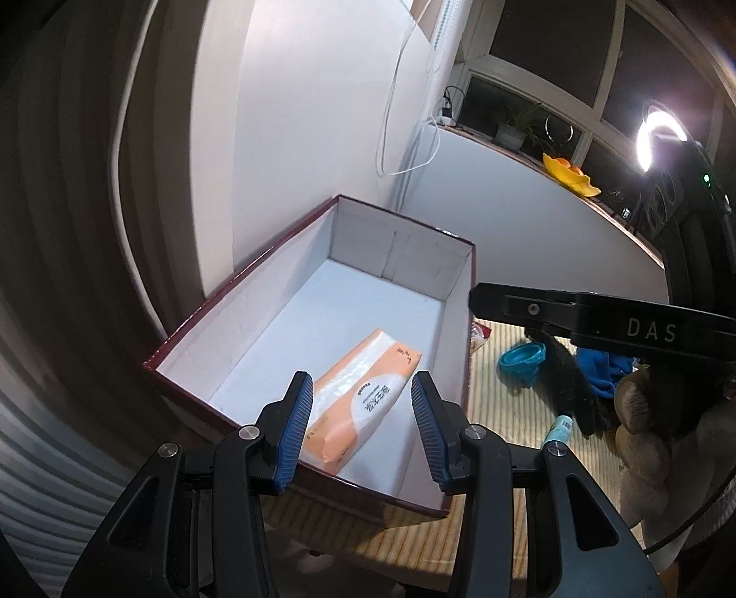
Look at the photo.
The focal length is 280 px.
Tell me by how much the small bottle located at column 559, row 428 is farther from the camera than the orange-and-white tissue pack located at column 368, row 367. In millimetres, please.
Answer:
68 mm
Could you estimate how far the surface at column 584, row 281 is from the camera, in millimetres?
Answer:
665 mm
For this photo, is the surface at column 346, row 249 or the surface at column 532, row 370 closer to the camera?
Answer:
the surface at column 532, row 370
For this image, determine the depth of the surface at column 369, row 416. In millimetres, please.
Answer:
157 mm
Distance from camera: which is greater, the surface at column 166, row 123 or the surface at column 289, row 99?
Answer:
the surface at column 289, row 99
